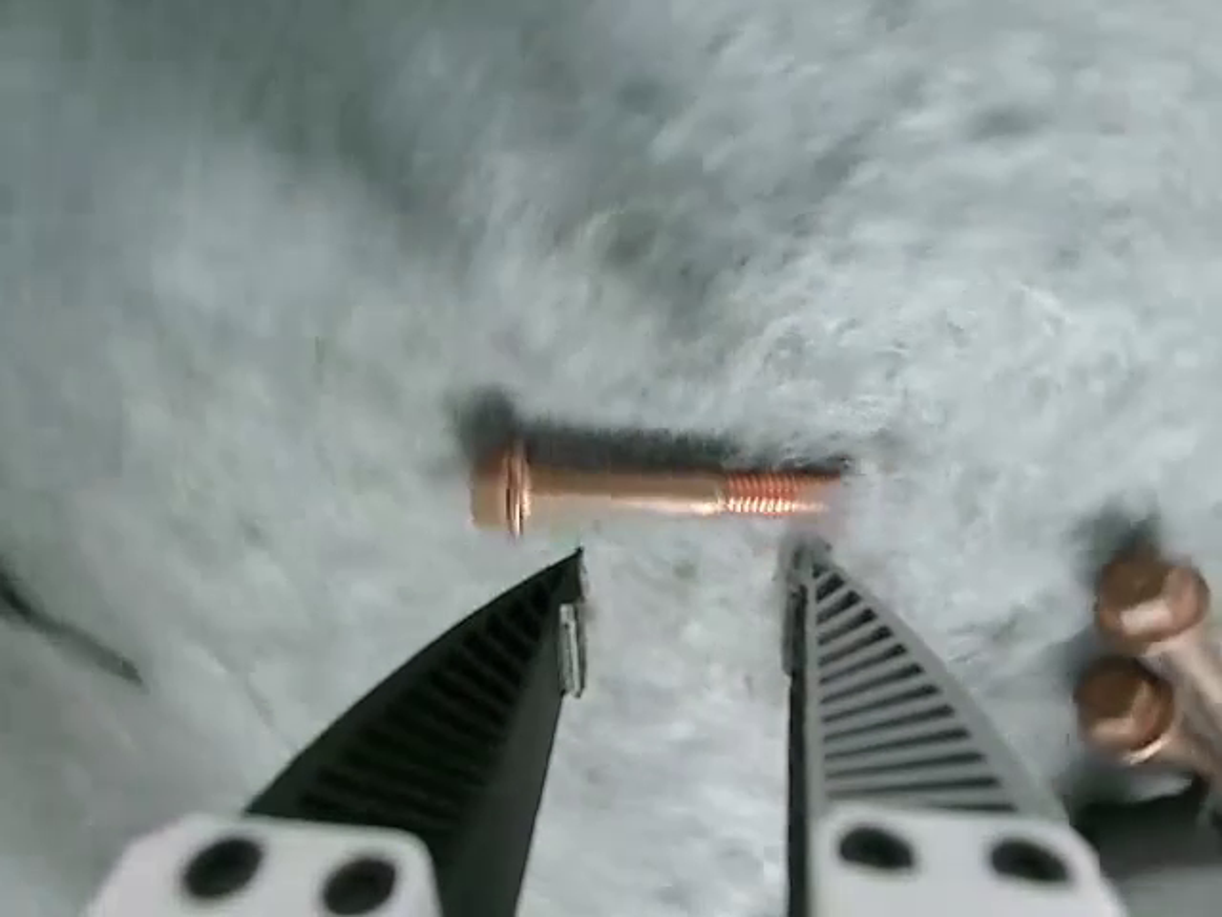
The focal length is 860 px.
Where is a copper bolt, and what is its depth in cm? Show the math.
Pixel: (516, 491)
Edge pixels: (472, 489), (827, 489)
Size in the image = 827 - 472 = 355 px
Physical size: about 7.4 cm
Depth = focal length * physical size / size in the image = 860 * 7.4 / 355 = 17.9 cm
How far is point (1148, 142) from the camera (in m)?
0.148
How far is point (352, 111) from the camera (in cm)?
15.4
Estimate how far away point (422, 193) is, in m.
0.159
